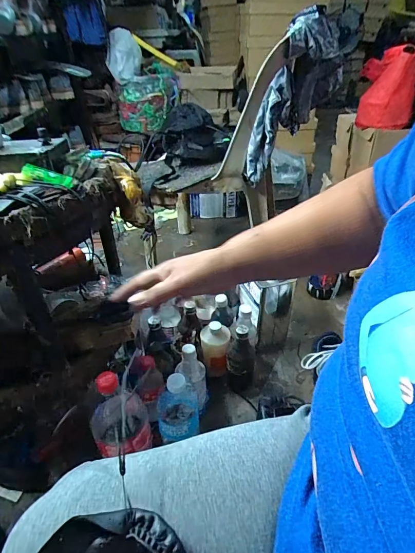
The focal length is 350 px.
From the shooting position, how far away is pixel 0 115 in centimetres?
118.7

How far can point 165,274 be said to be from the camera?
1.330 ft

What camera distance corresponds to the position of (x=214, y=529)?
246mm

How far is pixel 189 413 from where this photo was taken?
0.620m

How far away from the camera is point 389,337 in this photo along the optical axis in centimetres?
14.8

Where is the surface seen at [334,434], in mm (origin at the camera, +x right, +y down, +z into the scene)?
(69, 86, 187)

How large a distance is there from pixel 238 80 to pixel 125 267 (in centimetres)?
122.7

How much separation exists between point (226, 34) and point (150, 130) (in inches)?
31.28

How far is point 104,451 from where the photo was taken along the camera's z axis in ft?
1.883

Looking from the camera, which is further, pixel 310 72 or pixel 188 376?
pixel 310 72

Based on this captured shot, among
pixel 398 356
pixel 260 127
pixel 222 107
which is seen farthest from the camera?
pixel 222 107

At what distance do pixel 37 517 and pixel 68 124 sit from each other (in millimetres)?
1655

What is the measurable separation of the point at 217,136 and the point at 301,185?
793mm

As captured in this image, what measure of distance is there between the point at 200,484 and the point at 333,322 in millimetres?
902

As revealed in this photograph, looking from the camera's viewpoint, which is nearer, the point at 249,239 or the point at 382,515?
the point at 382,515

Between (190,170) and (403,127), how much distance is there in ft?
1.946

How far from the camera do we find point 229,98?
68.46 inches

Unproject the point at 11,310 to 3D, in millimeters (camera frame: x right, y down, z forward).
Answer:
(-351, 61, 616)

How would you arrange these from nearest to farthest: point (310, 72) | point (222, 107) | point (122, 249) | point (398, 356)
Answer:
point (398, 356)
point (310, 72)
point (122, 249)
point (222, 107)

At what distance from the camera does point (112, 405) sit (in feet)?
1.919

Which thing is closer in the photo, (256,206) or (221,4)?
(256,206)

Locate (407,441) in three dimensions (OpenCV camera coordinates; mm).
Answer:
(74, 61, 128)

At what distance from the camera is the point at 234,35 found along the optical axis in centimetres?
197.4
